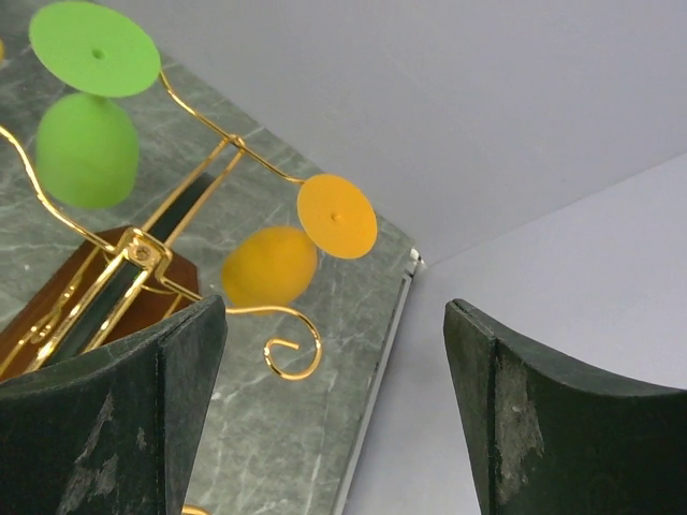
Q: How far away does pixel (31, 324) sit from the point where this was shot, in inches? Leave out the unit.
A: 15.9
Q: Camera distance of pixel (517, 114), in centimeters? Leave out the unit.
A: 50.3
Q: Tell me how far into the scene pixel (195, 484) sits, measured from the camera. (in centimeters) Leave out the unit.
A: 45.1
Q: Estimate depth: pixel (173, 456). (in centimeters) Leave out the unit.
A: 10.2
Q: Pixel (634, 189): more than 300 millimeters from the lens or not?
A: yes
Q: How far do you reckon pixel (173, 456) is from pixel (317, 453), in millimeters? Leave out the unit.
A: 479
